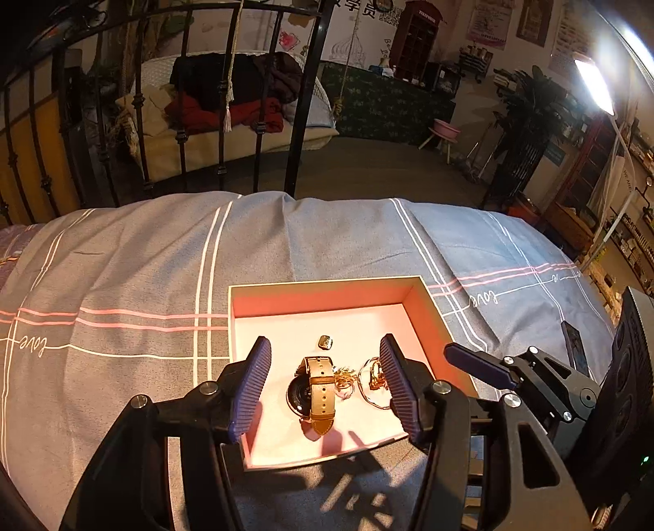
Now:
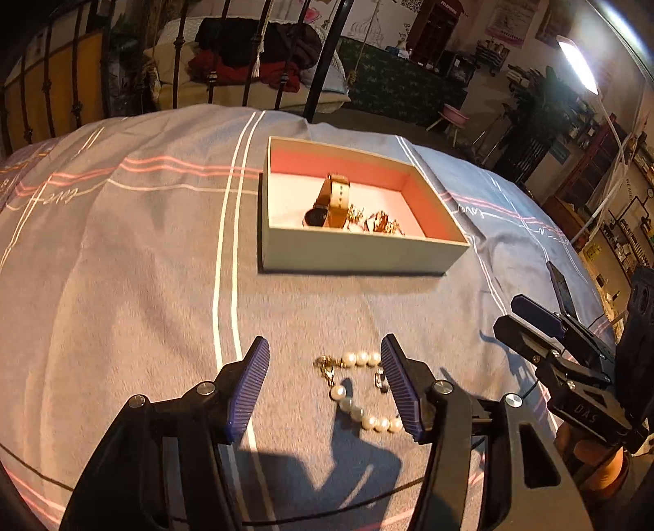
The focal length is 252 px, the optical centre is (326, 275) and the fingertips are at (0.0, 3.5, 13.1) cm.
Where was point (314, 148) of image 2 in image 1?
[292, 288]
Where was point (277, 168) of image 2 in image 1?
[250, 311]
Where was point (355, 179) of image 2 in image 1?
[347, 306]
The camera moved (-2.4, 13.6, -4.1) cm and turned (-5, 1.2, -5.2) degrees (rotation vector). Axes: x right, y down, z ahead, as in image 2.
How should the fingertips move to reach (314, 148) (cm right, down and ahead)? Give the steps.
Same point in image 1: (292, 288)
Lens distortion: too large to triangulate
Depth ≈ 26.5 cm
Right of the camera ≈ -1.3 cm
Down from the camera ≈ -14.6 cm
Offset = (right, down, depth) - fingertips = (-1.3, -14.6, 26.5) - (0.0, 3.5, 13.1) = (-1.3, -18.1, 13.4) cm
Between the fingers? no
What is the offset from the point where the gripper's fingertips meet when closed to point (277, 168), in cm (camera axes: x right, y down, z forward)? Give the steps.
Same point in image 1: (250, 311)
Lens distortion: too large to triangulate
Depth ≈ 27.7 cm
Right of the camera ≈ -5.8 cm
Down from the camera ≈ -12.8 cm
Offset = (right, down, depth) - fingertips = (-5.8, -12.8, 27.7) - (0.0, 3.5, 13.1) = (-5.8, -16.3, 14.6) cm
Between the fingers? no
